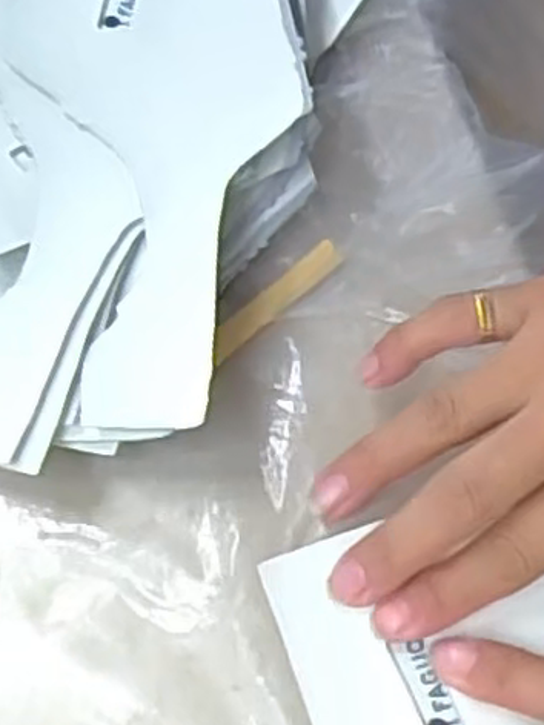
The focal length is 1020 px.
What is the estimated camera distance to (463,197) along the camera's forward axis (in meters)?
0.36

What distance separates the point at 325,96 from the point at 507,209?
0.267ft

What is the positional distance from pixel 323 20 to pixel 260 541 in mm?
207

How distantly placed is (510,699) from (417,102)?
21.8 centimetres

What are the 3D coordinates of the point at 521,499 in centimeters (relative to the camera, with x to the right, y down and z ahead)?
(6.9, 3.8, 28.3)

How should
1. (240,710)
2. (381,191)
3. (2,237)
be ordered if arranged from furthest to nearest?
(381,191)
(2,237)
(240,710)

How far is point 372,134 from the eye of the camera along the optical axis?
0.38 m

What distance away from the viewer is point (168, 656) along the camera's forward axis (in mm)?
300

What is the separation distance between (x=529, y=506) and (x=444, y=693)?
5.9 centimetres

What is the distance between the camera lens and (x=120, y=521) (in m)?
0.32

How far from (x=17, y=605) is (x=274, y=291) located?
130 mm

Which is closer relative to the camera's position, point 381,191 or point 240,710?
point 240,710

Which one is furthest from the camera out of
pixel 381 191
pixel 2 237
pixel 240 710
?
pixel 381 191

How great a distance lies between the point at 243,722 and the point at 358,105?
0.22 m

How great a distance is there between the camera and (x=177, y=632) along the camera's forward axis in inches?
11.92

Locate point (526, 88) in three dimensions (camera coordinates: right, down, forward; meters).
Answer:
(0.119, -0.129, 0.476)

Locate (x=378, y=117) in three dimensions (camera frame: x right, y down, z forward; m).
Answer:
(0.040, -0.092, 0.380)

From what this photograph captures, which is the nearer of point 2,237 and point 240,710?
point 240,710

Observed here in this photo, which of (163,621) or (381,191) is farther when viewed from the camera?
(381,191)

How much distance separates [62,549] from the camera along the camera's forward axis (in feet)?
1.03

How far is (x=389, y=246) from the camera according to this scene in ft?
1.17

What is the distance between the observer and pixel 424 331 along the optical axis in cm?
30.9

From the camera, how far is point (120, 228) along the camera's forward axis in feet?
1.06
